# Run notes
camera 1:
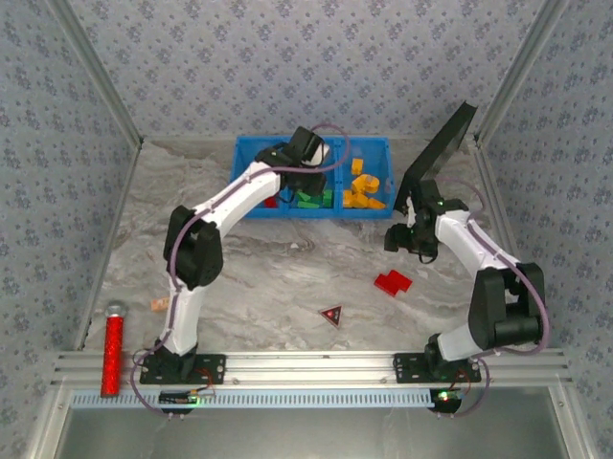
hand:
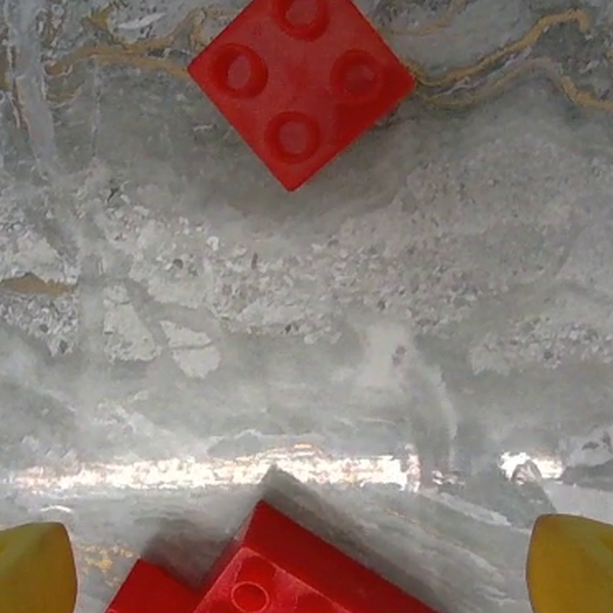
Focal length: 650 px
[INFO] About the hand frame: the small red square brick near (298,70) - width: 3cm
